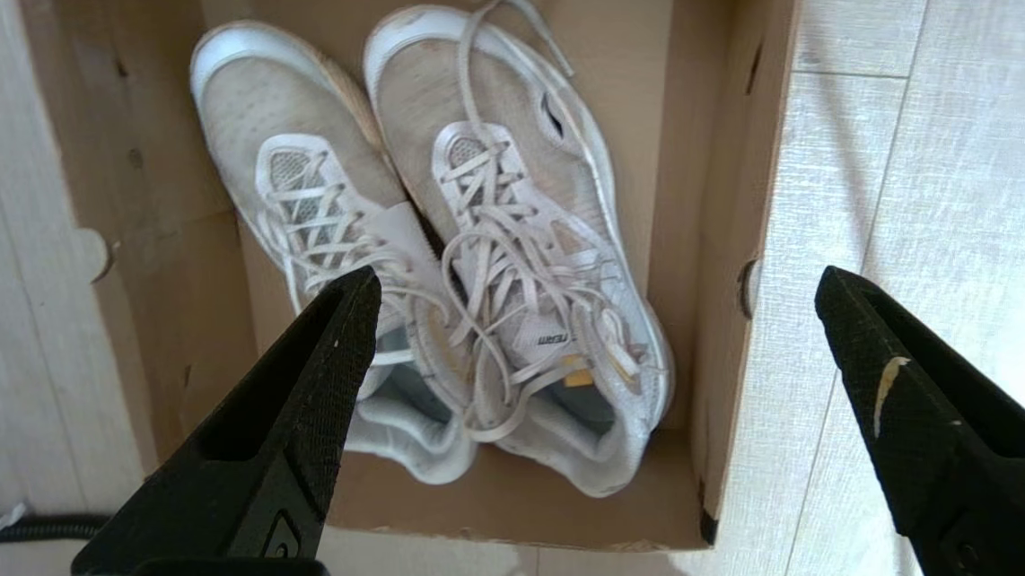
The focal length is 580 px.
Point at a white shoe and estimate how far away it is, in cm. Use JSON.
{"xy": [495, 145], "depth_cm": 31.1}
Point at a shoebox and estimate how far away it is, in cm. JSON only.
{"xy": [678, 44], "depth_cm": 33.7}
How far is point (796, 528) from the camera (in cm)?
44.1
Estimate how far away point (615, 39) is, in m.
0.34
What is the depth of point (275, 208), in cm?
32.7
